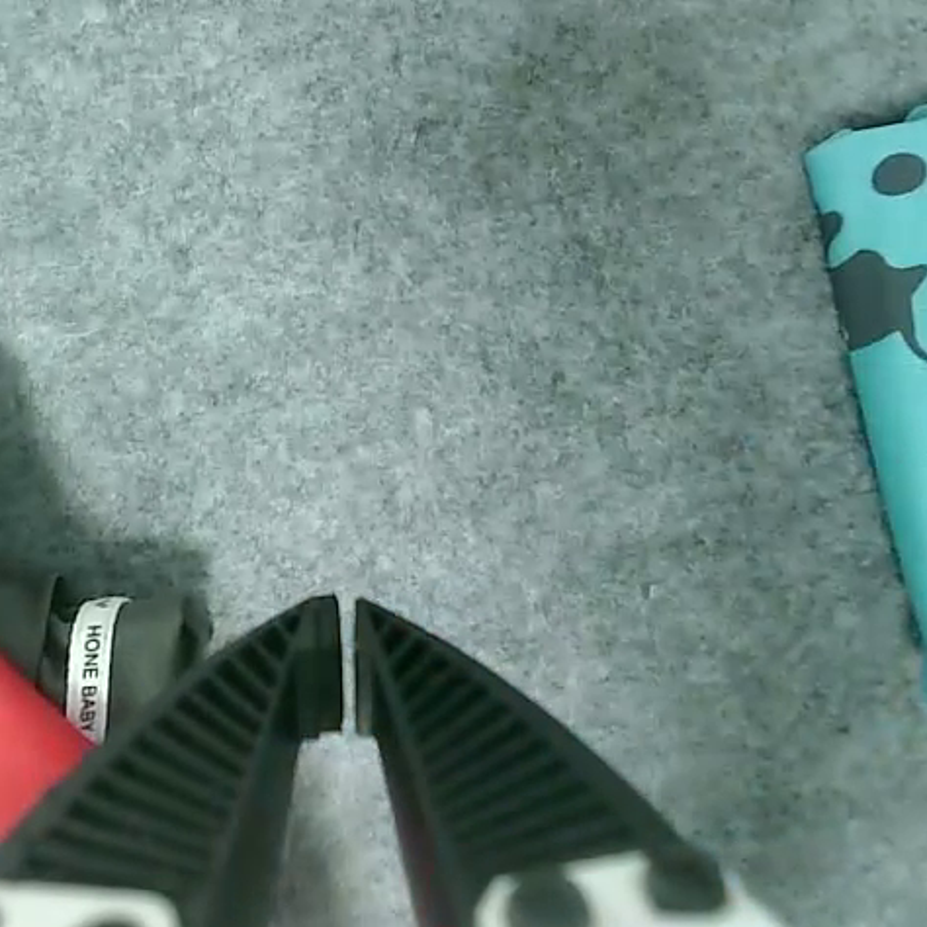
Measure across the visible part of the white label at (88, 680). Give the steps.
Real size ≈ 3.0 cm
Endpoints: (81, 730), (101, 598)
Size in the image = √((101 - 81)² + (730 - 598)²) = 134 px
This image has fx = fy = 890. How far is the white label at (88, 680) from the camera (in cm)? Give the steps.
Depth = focal length · real size / size in the image = 890 · 3.0 / 134 = 19.9 cm
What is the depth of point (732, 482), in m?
0.223
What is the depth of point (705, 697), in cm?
24.3
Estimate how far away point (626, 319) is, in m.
0.209
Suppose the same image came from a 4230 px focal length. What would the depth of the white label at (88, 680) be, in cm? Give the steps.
Depth = focal length · real size / size in the image = 4230 · 3.0 / 134 = 94.7 cm
